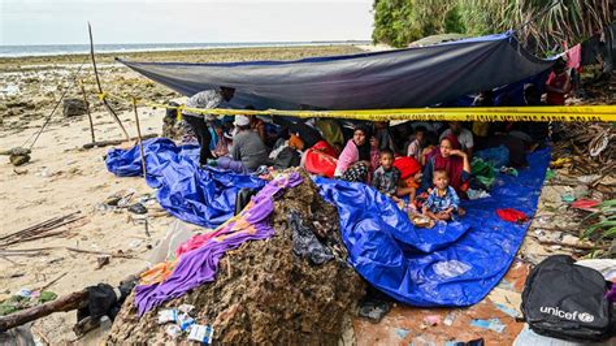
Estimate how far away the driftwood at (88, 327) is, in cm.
259.0
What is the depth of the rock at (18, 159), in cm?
665.6
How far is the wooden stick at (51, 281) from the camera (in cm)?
323.0
